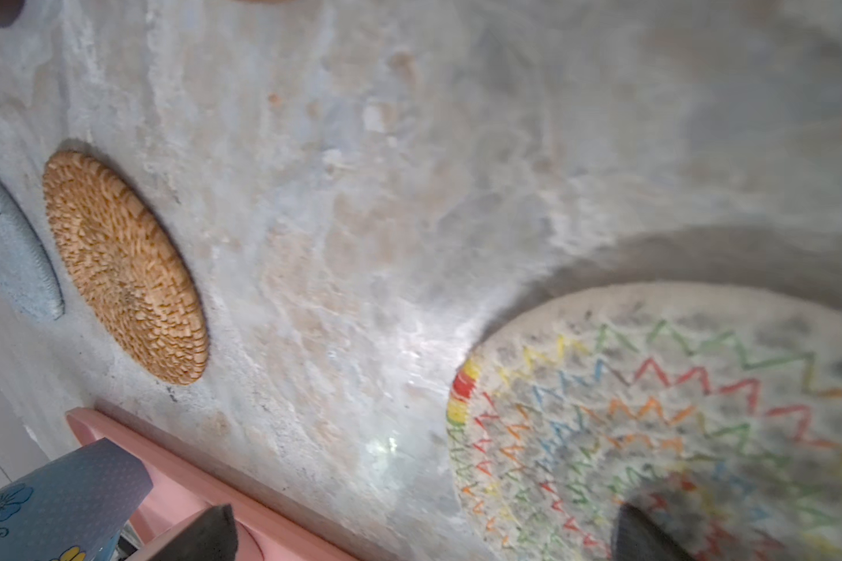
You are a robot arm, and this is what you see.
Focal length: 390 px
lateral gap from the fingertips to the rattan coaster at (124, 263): 12.4 centimeters to the left.
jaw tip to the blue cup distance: 30.7 centimeters.
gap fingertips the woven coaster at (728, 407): 7.2 centimeters.
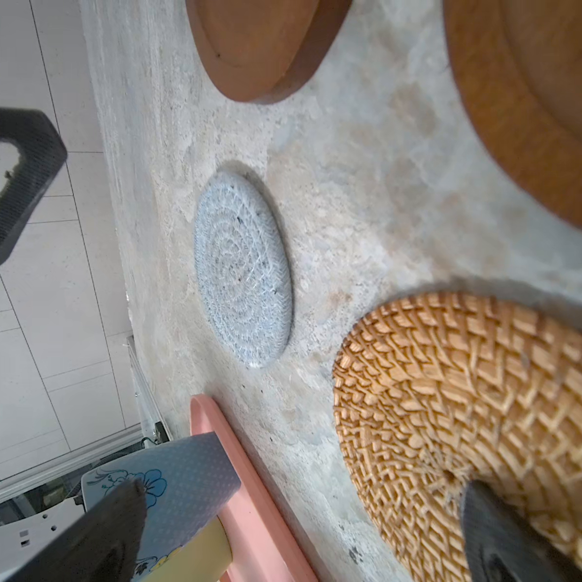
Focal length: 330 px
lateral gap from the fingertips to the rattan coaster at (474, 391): 4.9 centimeters to the right.
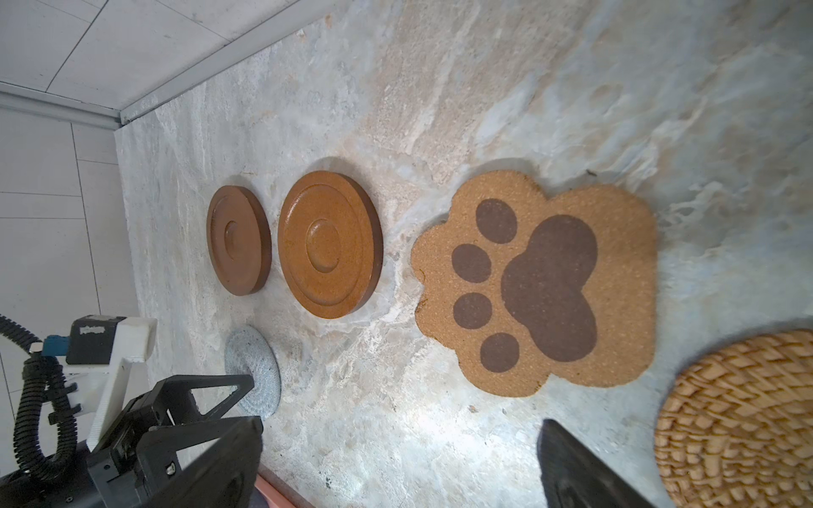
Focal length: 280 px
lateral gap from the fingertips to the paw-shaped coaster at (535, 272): 7.6 centimeters to the right.
